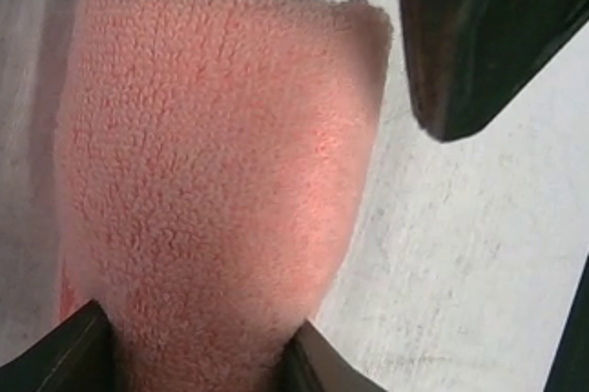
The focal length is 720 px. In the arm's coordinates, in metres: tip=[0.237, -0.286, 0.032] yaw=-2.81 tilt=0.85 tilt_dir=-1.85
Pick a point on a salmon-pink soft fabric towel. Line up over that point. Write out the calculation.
Salmon-pink soft fabric towel: pixel (217, 108)
Where the gripper would land: (142, 294)
Error right in the image ≈ -0.012 m, after correcting for the viewing angle (in raw pixels, the point is right of the landing spot)
Error up in the image ≈ 0.045 m
Image right, in the arm's axes = (cos(yaw), sin(yaw)) = (cos(-2.81), sin(-2.81)) = (-0.946, -0.326)
Image up, in the arm's axes = (-sin(yaw), cos(yaw)) = (0.326, -0.946)
Move = error right × image right + error up × image up = -0.012 × (-0.946, -0.326) + 0.045 × (0.326, -0.946) = (0.026, -0.039) m
New position = tip + move = (0.237, -0.286) + (0.026, -0.039) = (0.263, -0.325) m
Distance to move = √(0.026² + (-0.039)²) = 0.047 m
Already lined up (within 0.02 m)? 0.047 ≥ 0.02, so no
